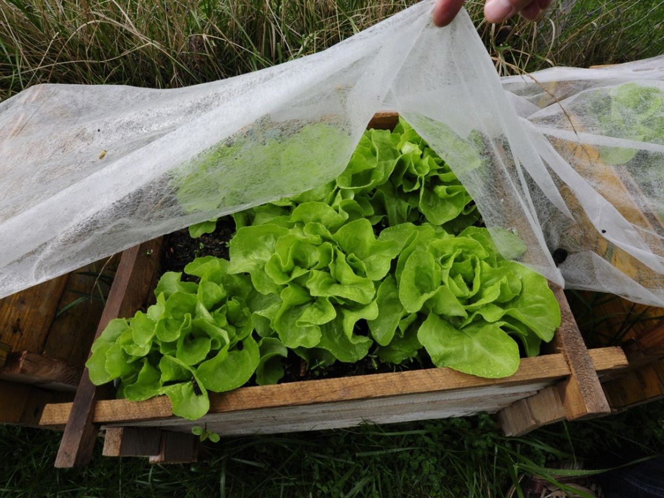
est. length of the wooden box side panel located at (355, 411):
578 mm
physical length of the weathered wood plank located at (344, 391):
675 mm
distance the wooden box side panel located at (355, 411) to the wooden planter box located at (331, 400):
137 mm
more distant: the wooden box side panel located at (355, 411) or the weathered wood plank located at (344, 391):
the wooden box side panel
